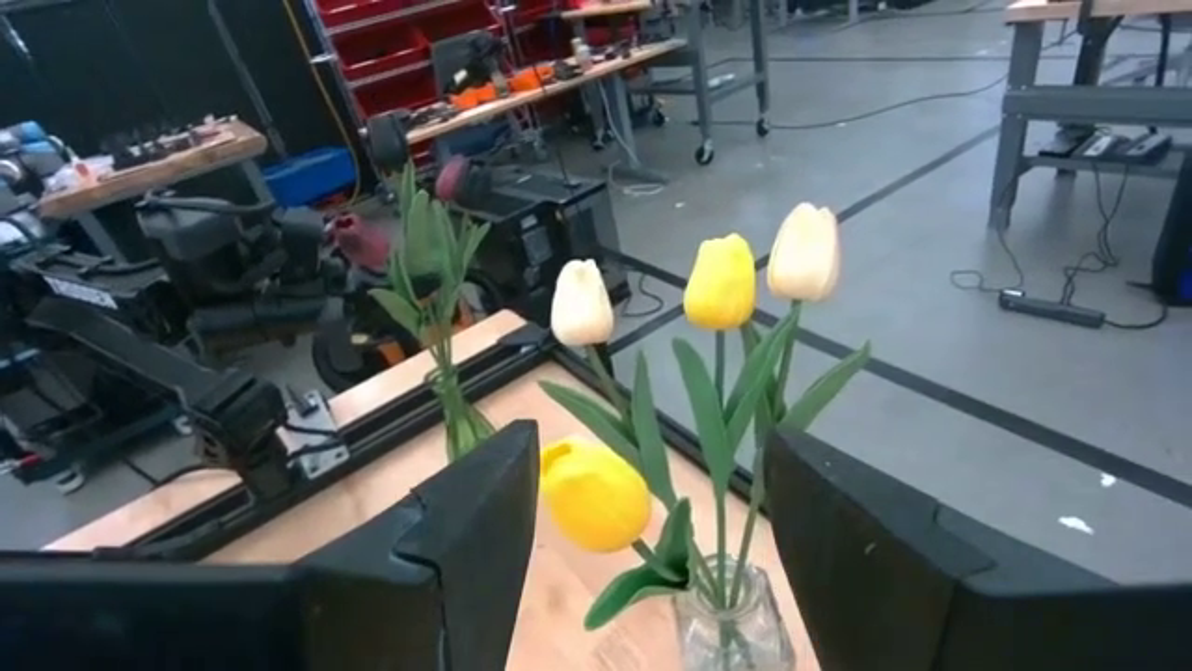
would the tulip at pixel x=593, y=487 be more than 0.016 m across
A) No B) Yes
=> B) Yes
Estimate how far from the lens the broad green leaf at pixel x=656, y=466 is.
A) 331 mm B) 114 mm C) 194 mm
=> A) 331 mm
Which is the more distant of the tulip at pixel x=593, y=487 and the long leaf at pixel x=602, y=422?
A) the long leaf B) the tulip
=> A) the long leaf
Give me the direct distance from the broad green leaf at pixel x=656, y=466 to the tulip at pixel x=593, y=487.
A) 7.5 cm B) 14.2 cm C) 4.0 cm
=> B) 14.2 cm
